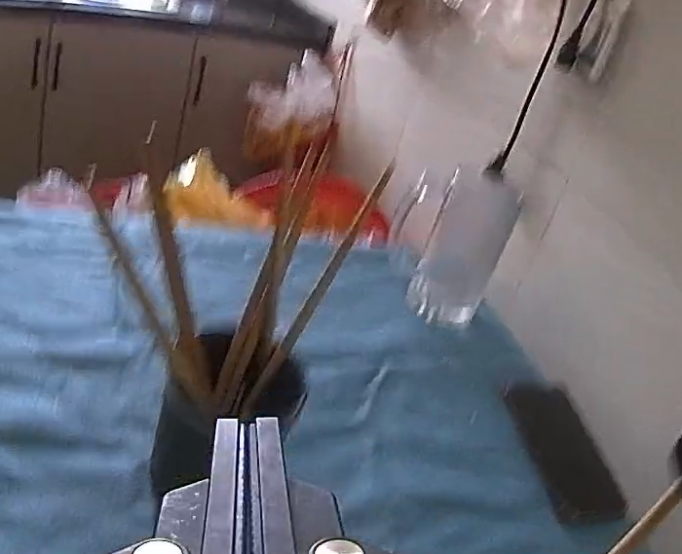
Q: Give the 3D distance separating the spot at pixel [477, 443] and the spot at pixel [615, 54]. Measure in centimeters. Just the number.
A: 50.4
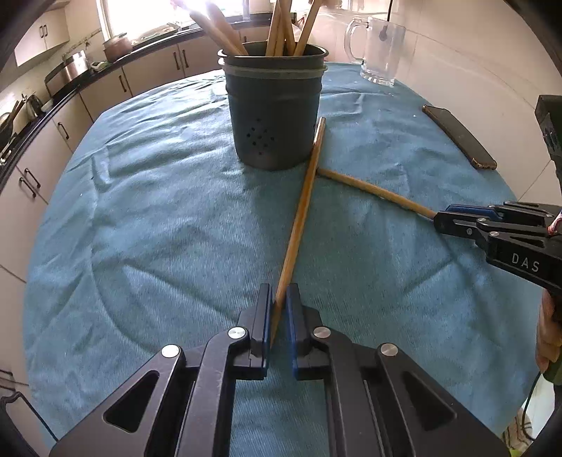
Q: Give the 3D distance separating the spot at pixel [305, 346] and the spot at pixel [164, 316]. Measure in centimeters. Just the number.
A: 9.9
